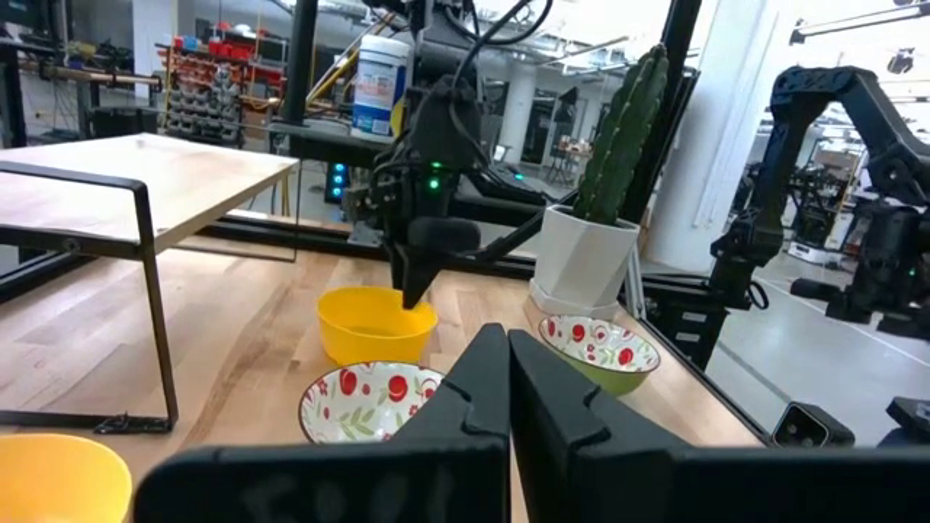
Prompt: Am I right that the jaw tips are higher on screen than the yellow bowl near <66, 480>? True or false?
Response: True.

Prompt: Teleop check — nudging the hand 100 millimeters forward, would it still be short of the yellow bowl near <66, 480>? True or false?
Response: False.

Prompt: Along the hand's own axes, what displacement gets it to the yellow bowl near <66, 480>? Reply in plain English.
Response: In the gripper's own frame, the offset from the fingertips to the yellow bowl near <66, 480> is 21.3 centimeters to the left, 12.6 centimeters down and 8.6 centimeters forward.

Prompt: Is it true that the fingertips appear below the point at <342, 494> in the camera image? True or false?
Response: False.

